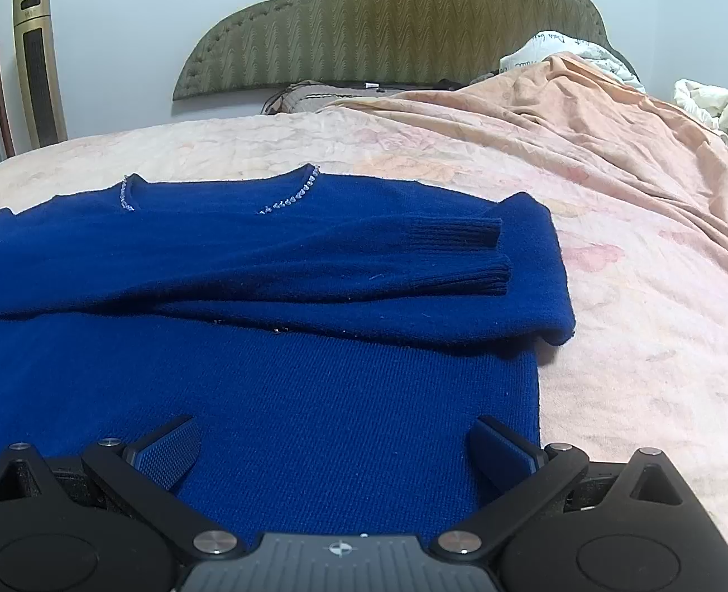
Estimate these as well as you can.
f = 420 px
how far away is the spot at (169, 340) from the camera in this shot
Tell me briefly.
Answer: 17 cm, roughly.
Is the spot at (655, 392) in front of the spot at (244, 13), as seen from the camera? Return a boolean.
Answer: true
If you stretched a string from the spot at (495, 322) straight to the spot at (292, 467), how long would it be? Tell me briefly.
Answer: Just about 10 cm.
